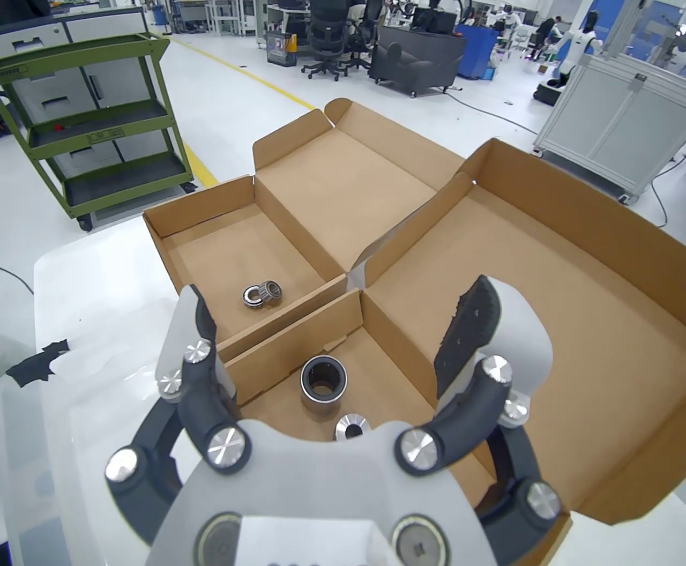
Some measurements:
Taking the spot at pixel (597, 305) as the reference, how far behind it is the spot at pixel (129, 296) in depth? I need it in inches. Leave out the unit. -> 6.3
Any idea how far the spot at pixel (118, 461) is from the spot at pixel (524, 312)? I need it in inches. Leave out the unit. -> 5.0
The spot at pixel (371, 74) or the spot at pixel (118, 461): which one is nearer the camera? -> spot at pixel (118, 461)
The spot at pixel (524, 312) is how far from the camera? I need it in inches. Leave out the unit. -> 3.2
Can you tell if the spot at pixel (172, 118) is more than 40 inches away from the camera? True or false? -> True
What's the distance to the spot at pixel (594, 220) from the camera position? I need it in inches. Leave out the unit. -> 9.4
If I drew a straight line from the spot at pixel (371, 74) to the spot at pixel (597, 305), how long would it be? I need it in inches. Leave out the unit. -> 146.5
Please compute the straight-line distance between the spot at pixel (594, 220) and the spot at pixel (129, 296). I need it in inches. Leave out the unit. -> 24.4
